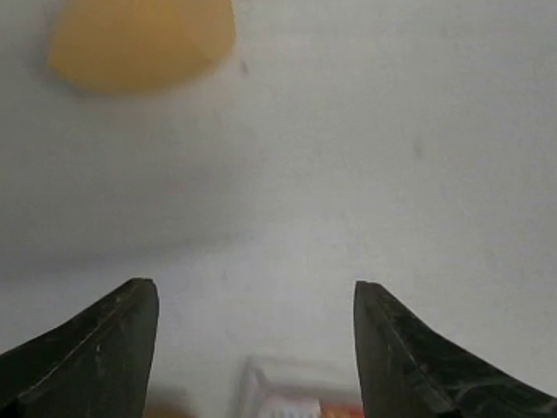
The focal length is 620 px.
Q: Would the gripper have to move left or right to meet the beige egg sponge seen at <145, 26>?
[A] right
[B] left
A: [B] left
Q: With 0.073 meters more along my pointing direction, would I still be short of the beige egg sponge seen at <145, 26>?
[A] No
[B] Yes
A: [A] No
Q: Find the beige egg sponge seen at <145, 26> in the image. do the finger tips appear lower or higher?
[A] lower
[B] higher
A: [A] lower
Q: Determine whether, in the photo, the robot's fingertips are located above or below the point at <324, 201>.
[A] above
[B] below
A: [B] below
